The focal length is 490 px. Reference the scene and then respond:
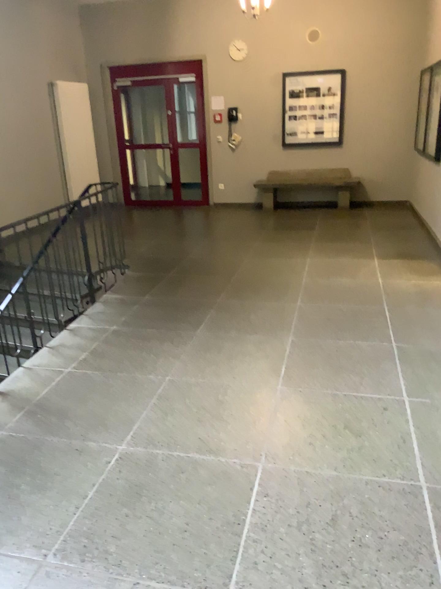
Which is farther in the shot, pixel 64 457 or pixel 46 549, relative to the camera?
pixel 64 457

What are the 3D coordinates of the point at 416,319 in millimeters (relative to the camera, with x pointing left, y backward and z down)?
(-1444, -3584, 233)

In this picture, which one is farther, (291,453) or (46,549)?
(291,453)

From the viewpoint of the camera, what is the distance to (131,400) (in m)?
2.77

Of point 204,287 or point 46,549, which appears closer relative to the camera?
point 46,549

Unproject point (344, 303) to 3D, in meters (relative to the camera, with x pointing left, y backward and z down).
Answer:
(-1.02, -3.96, 0.13)

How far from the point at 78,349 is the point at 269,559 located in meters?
2.09

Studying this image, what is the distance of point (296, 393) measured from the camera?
2.75m

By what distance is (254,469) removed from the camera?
2.17 metres

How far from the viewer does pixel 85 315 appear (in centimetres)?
399

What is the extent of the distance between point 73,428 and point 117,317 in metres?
1.46

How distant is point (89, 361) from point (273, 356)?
3.98 ft

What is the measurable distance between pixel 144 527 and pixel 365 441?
3.57 feet

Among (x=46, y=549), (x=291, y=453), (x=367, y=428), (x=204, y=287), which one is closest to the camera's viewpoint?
(x=46, y=549)

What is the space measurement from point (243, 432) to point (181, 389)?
1.85ft

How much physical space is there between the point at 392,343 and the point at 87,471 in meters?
2.11

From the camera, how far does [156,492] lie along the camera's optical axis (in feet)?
6.77

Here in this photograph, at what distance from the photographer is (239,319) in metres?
3.76

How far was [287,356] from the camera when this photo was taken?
3166mm

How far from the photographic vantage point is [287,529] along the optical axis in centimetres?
185

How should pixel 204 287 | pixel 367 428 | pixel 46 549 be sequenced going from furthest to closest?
pixel 204 287 → pixel 367 428 → pixel 46 549

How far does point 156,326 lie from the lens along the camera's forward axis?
12.2 feet

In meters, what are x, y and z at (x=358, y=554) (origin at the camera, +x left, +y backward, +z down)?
(-0.49, -1.74, 0.95)
